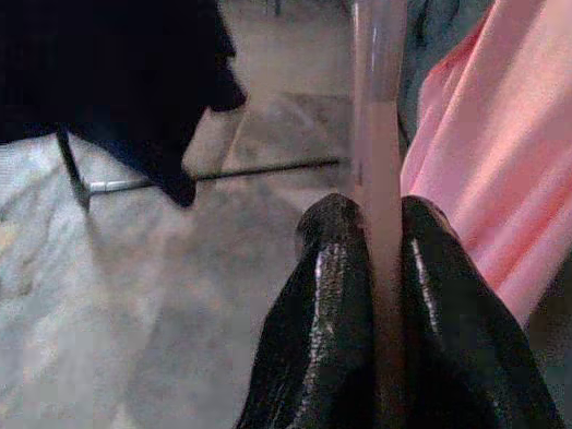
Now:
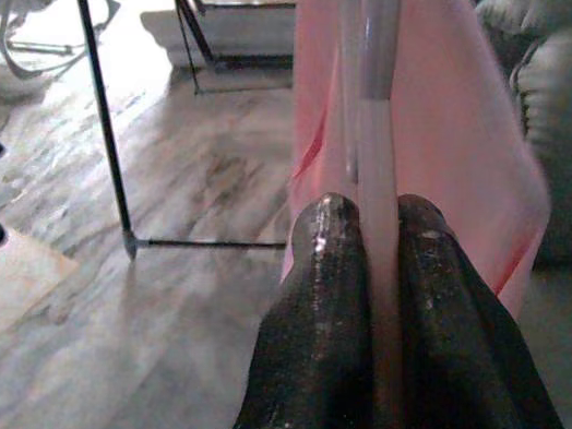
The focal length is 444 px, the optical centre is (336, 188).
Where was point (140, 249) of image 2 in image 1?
[93, 199]
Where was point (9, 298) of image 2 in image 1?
out of view
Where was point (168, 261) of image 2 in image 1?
[131, 205]
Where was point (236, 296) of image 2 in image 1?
[221, 228]
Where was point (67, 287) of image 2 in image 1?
[15, 255]
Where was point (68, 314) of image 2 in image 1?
[31, 283]
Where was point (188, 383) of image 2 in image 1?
[202, 320]
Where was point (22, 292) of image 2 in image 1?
out of view
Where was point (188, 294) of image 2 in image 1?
[166, 236]
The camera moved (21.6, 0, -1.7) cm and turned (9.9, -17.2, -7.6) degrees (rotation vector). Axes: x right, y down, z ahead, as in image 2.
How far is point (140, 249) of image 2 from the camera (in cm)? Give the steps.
Same point in image 1: (93, 199)
Lens distortion: small
Corrected for the turn = (93, 199) rotated by (-9.9, 17.2, 7.6) degrees = (239, 251)
Parallax in x = 239 - 140 = 99 px
Pixels from centre = 239 - 336 = -97 px
Depth = (focal length × move right - pixels from centre × move ahead) / parallax = (444 × 21.6 - (-97) × (-1.7)) / 99 = (9590.4 - 164.9) / 99 = 9425.5 / 99 = 95.2 cm
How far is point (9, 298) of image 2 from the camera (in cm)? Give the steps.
Same point in image 1: out of view, so can't triangulate
Estimated depth ≈ 87.9 cm
